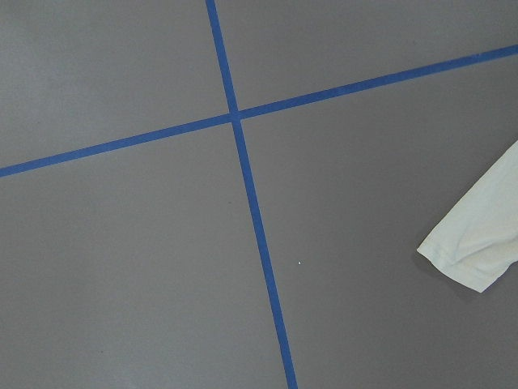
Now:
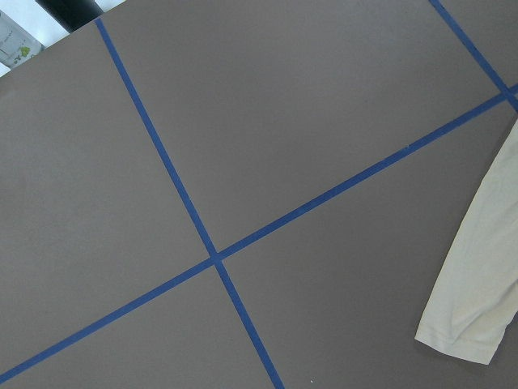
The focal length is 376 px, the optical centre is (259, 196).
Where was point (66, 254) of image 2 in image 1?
[73, 67]
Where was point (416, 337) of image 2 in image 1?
[418, 249]
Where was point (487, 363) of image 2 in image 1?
[480, 291]
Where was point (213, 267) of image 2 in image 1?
[229, 124]
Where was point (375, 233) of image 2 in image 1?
[412, 136]
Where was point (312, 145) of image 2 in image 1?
[377, 21]
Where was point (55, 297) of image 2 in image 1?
[51, 109]
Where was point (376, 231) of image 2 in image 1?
[415, 134]
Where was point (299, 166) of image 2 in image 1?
[354, 40]
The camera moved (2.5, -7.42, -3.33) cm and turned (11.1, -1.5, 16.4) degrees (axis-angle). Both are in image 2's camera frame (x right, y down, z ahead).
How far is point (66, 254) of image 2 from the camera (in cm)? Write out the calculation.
Same point in image 1: (73, 67)
Lens distortion: small
With the camera's turn undone = (73, 67) rotated by (-11.1, 1.5, -16.4) degrees = (73, 197)
Parallax in y = 197 - 254 = -57 px
Pixels from centre = 197 - 196 = 1 px
Depth = (focal length * move down - pixels from centre * move ahead) / parallax = (376 * (-7.42) - 1 * (-3.33)) / (-57) = (-2789.92 - (-3.33)) / (-57) = -2786.59 / (-57) = 48.9 cm
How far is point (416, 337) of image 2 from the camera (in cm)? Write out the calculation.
Same point in image 1: (418, 249)
Lens distortion: small
With the camera's turn undone = (418, 249) rotated by (-11.1, 1.5, -16.4) degrees = (455, 274)
Parallax in y = 274 - 337 = -63 px
Pixels from centre = 274 - 196 = 78 px
Depth = (focal length * move down - pixels from centre * move ahead) / parallax = (376 * (-7.42) - 78 * (-3.33)) / (-63) = (-2789.92 - (-259.74)) / (-63) = -2530.18 / (-63) = 40.2 cm
